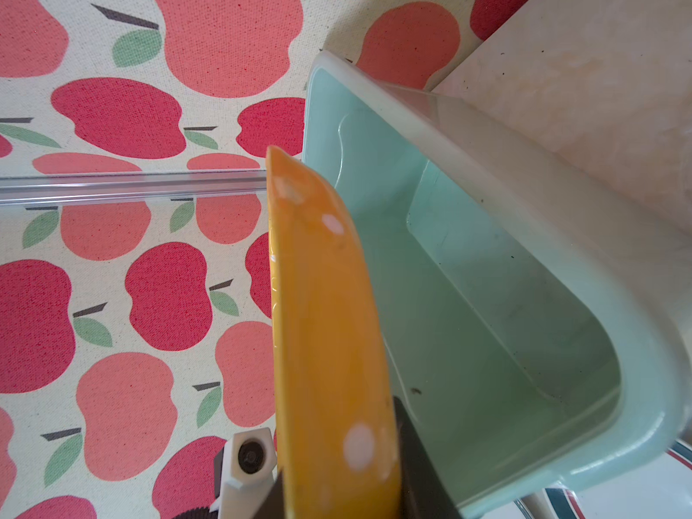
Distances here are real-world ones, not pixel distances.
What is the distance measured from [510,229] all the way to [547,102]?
23.9 cm

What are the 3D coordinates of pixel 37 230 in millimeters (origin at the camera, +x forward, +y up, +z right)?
(486, 45, -502)

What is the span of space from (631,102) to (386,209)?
306mm

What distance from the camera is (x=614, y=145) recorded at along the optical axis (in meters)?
0.232

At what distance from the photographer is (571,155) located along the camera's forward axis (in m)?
0.261

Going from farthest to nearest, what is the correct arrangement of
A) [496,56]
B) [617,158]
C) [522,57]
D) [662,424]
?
1. [496,56]
2. [522,57]
3. [617,158]
4. [662,424]

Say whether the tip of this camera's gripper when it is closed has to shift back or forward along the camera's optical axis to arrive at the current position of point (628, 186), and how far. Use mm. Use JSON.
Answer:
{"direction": "forward", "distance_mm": 132}

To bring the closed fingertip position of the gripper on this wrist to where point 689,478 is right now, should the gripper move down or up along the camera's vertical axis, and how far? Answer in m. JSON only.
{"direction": "down", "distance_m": 0.114}

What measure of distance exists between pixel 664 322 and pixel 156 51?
421mm

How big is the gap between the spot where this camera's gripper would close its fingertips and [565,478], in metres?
0.103

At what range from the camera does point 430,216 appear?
17.55 inches

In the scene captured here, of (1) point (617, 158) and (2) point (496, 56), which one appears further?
(2) point (496, 56)

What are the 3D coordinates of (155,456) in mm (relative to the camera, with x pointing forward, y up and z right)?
(517, -312, -325)

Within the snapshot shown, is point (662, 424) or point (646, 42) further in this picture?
point (646, 42)

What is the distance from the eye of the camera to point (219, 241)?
596 mm

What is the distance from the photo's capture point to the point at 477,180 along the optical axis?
0.433 feet

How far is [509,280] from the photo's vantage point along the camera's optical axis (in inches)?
13.13

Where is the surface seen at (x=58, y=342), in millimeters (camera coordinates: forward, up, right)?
(481, -122, -458)

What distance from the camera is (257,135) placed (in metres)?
0.477

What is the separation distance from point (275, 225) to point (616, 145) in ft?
0.983

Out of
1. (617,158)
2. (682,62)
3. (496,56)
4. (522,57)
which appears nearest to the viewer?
(682,62)

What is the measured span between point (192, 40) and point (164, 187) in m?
0.329

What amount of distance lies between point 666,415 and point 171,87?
18.38 inches

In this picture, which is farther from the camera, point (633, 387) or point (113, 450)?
point (113, 450)

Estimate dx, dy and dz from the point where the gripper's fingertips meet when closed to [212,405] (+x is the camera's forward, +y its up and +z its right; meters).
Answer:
(0.463, -0.208, -0.251)

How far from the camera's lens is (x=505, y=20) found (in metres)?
0.315

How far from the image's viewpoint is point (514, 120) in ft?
0.995
